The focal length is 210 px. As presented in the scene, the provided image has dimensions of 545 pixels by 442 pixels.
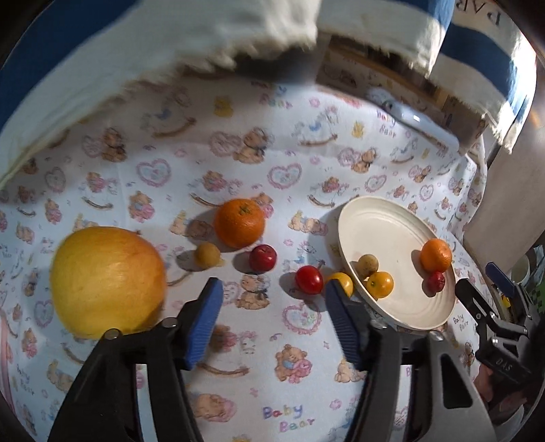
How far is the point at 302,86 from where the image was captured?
0.529ft

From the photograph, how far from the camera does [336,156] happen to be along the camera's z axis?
0.21 m

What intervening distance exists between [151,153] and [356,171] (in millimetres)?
223

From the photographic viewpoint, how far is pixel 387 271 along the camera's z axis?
21.7cm

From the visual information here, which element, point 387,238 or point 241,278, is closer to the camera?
point 241,278

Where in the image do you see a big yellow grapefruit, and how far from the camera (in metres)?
(109,283), 0.081 metres

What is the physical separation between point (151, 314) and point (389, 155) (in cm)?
28.6

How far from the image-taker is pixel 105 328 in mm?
76

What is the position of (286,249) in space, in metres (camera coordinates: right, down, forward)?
(0.015, 0.030, 0.219)

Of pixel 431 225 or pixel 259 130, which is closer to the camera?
pixel 259 130

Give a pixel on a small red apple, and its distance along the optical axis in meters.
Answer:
(262, 258), 0.186 meters

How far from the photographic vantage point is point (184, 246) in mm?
195

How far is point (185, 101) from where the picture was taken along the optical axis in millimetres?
138

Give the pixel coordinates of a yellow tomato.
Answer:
[343, 281]

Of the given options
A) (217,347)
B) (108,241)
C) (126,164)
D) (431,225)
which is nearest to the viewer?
(108,241)

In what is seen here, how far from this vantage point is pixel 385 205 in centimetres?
27.8

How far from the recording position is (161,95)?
12.8 centimetres

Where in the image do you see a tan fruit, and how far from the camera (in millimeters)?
(207,255), 175 millimeters

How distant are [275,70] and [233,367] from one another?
0.24 meters

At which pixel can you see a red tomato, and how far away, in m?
[309,280], 0.180 m

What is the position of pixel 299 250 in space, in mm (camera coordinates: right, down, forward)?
(29, 31, 223)

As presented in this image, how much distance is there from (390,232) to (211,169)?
0.802 ft
